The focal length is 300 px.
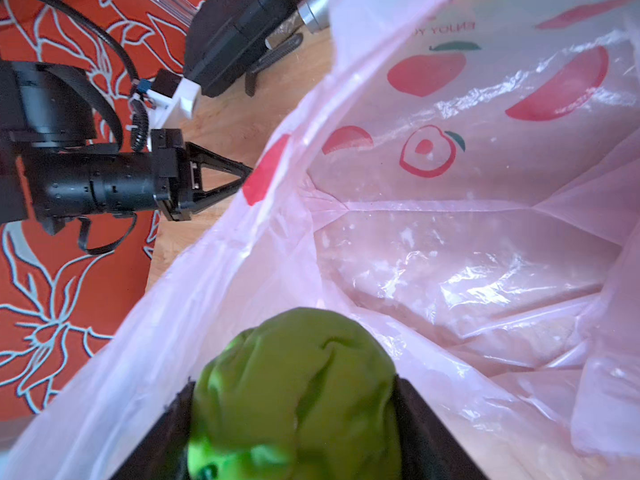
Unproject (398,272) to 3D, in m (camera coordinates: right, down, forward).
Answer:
(0.073, 0.028, 0.289)

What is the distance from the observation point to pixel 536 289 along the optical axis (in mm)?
223

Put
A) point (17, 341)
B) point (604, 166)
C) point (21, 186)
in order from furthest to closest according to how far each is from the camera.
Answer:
1. point (17, 341)
2. point (21, 186)
3. point (604, 166)

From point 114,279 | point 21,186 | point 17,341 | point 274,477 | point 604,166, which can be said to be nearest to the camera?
point 274,477

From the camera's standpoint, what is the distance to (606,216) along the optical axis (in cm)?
20.5

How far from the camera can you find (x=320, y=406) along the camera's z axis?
7.6 cm

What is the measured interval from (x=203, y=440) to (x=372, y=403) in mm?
43

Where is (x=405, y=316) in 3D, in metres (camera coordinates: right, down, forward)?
(0.076, 0.063, 0.279)

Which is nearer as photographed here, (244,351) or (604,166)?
(244,351)

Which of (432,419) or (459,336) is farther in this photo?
(459,336)

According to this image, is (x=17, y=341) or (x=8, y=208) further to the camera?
(x=17, y=341)

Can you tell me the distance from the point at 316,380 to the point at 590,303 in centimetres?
20.9

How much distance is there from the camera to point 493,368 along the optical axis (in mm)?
229

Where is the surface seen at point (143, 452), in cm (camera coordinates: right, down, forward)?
(-4.0, 4.5, 6.7)

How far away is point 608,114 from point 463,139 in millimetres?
89

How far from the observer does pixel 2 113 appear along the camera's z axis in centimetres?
23.1

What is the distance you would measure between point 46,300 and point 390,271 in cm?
65.1

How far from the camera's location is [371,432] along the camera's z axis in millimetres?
78

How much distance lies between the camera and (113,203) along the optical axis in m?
0.284

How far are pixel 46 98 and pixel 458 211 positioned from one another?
0.372 meters

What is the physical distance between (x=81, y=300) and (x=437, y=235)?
0.688 meters

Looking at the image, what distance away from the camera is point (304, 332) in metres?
0.088

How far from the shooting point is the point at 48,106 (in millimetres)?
245
